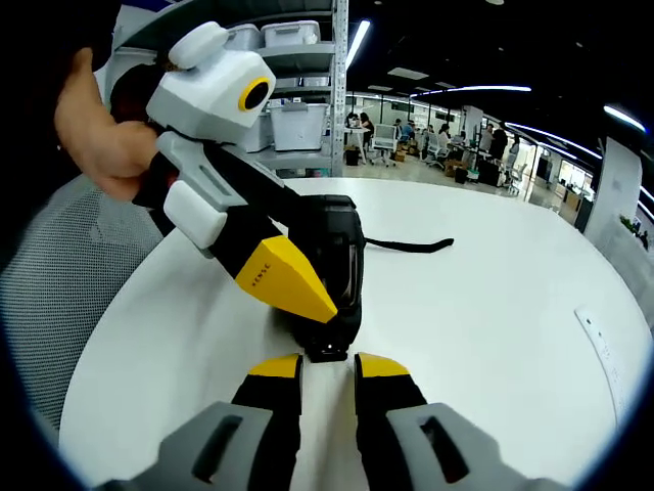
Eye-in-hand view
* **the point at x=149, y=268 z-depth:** 8.0 in
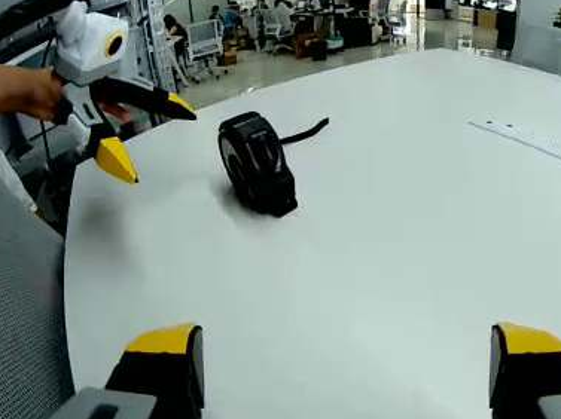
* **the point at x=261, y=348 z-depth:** 7.8 in
